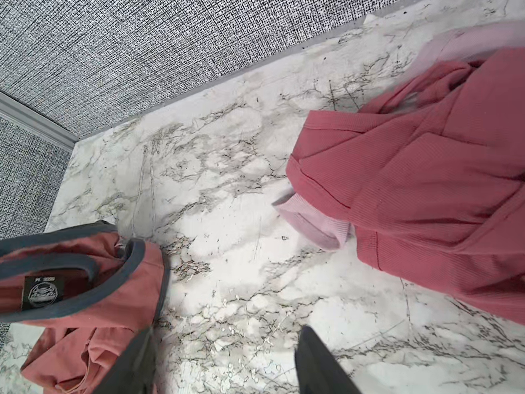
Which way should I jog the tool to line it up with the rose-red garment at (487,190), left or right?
Right
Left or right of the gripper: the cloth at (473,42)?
Right
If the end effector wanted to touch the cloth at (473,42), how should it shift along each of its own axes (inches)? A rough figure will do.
Right by 10 in, up by 3 in and forward by 10 in
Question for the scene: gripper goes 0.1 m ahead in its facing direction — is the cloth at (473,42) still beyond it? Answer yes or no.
Yes
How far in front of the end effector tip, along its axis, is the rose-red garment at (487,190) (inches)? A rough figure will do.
4 in
